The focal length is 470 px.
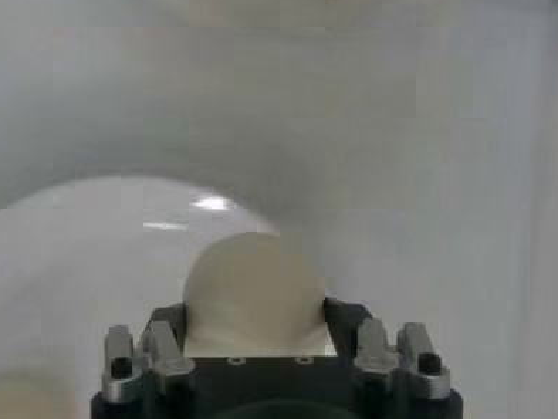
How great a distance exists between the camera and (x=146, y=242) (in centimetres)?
29.2

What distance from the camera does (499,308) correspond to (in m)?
0.41

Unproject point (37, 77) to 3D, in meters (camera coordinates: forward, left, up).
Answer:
(0.270, 0.146, 0.080)

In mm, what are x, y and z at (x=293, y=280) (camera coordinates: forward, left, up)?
(229, -6, -34)

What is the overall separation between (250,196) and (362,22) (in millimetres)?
158

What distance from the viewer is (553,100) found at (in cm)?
42.6

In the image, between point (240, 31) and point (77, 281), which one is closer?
point (77, 281)

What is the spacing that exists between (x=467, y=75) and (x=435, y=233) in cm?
13.1

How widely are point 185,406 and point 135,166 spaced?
18.5 centimetres

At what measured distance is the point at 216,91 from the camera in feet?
1.02

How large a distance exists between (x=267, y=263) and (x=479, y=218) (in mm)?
242

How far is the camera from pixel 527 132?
41.7cm

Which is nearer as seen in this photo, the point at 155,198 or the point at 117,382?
the point at 117,382

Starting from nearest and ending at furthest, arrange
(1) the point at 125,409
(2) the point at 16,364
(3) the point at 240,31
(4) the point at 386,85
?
(1) the point at 125,409, (2) the point at 16,364, (3) the point at 240,31, (4) the point at 386,85

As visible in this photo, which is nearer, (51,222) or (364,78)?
(51,222)

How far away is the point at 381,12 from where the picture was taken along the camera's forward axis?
1.180 feet

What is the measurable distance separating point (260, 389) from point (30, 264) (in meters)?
0.19

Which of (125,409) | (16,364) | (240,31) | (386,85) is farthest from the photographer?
(386,85)

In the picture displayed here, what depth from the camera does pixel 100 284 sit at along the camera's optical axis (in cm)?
28.3

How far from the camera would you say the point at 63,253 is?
0.27 m

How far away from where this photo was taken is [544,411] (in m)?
0.44

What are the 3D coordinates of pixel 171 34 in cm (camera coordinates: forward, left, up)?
(30.0, 7.1, 11.4)

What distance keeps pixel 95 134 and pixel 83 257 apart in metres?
0.08
